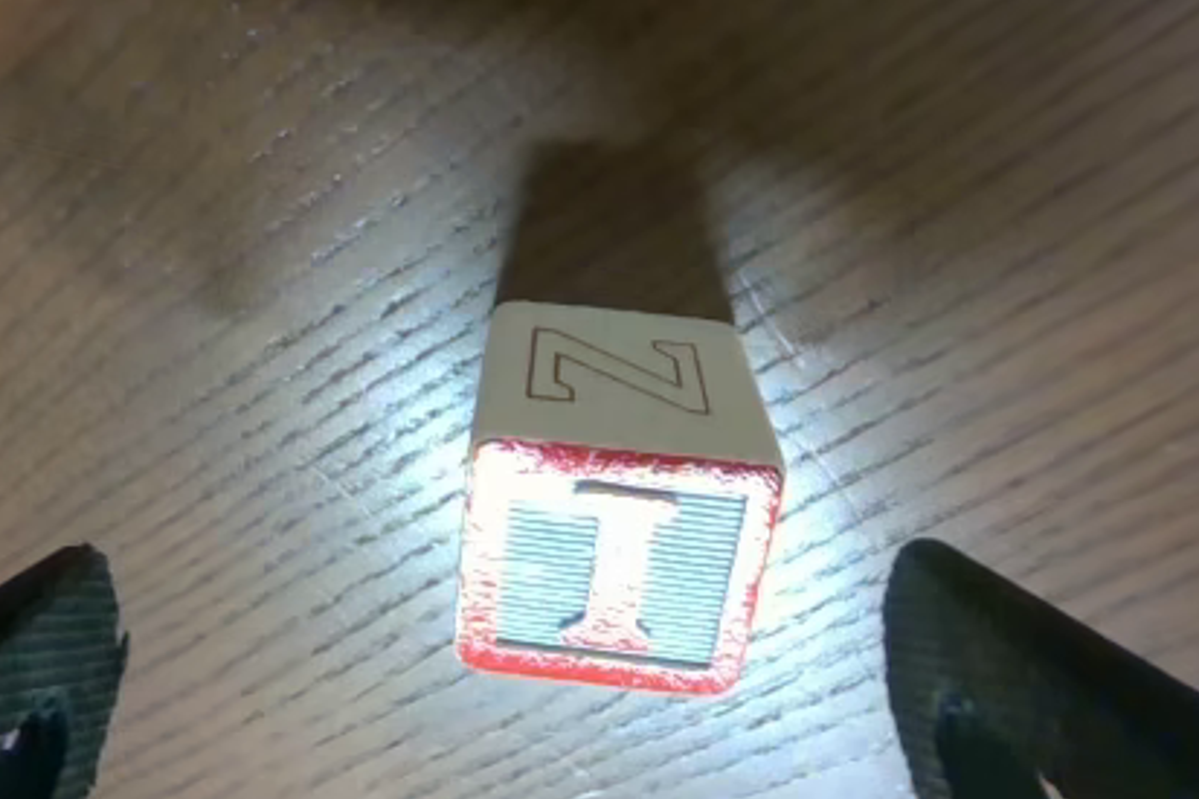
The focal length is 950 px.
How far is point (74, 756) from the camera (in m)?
0.086
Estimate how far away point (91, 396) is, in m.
0.128
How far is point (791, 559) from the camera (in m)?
0.128
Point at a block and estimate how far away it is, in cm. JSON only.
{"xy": [628, 466], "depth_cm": 8.8}
